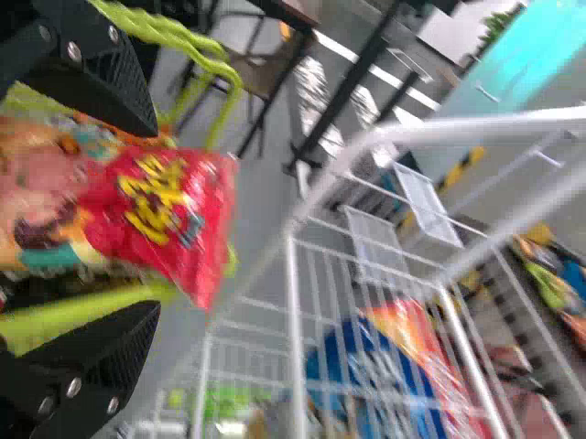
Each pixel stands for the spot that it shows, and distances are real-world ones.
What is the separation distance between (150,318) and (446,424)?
37.2 centimetres

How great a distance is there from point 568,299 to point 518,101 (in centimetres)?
106.0

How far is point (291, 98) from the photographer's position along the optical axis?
124.58 inches

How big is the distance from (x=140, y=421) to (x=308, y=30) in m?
1.28

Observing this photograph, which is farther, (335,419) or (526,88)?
(526,88)

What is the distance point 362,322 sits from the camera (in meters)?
0.46

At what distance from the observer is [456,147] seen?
2.11m

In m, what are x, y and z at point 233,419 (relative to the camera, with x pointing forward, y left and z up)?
(0.736, 0.131, -0.416)

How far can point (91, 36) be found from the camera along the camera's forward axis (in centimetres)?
11.1

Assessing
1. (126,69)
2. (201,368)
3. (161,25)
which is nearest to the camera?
(126,69)

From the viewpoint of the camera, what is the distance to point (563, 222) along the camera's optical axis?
1470mm

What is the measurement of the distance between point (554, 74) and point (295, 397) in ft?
6.38

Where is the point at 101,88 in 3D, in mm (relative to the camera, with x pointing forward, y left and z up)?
(122, 67, 44)

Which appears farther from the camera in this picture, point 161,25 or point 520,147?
point 520,147

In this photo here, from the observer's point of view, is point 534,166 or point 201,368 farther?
point 534,166

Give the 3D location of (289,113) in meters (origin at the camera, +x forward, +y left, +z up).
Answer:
(2.962, 0.059, 0.852)

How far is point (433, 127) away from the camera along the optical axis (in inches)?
13.56

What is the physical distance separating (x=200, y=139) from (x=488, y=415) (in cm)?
201.5

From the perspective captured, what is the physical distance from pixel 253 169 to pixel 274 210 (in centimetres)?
33.6

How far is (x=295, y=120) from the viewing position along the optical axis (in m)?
2.92

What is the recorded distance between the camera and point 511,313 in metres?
1.00

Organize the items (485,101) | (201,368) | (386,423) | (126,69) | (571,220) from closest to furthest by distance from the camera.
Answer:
1. (126,69)
2. (386,423)
3. (201,368)
4. (571,220)
5. (485,101)

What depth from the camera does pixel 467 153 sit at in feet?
6.61
